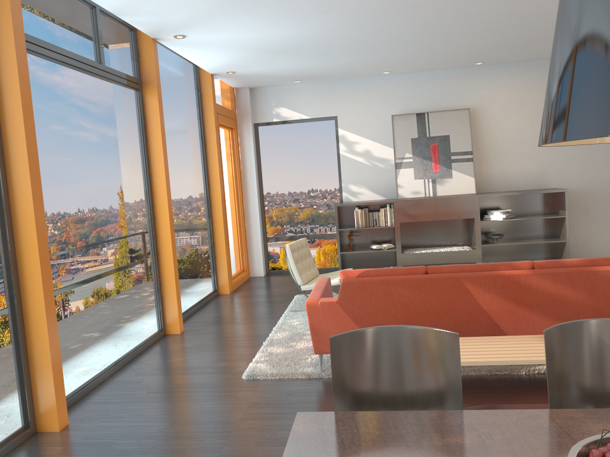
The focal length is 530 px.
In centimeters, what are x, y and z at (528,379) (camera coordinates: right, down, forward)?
(163, 113, 385)

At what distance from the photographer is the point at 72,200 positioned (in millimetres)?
4205

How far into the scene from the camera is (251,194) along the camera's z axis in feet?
28.9

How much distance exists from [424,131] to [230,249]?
3.56 metres

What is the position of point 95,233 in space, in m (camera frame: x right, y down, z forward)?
(-1.79, 0.08, 4.51)

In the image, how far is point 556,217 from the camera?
769 cm

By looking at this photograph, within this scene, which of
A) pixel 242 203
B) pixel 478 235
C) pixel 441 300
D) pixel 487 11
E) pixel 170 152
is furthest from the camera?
pixel 242 203

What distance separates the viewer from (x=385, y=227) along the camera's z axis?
803 centimetres

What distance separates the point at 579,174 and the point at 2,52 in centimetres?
790

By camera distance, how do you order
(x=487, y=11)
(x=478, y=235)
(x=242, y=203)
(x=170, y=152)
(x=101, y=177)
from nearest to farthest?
(x=101, y=177) → (x=487, y=11) → (x=170, y=152) → (x=478, y=235) → (x=242, y=203)

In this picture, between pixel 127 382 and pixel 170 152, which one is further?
pixel 170 152

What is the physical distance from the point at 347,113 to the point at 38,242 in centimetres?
603

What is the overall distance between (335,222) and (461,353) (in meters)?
5.53

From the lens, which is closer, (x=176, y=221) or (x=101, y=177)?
(x=101, y=177)

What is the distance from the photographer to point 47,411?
3.55 meters

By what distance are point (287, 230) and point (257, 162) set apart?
4.14 ft

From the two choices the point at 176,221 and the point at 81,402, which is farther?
the point at 176,221

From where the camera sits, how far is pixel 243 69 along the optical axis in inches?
287

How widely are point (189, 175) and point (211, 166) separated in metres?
0.69

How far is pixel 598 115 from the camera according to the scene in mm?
1043

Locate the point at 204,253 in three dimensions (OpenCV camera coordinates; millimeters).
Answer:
(-1387, 403, 7256)

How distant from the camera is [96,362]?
440 centimetres

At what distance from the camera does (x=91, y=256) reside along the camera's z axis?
14.5ft
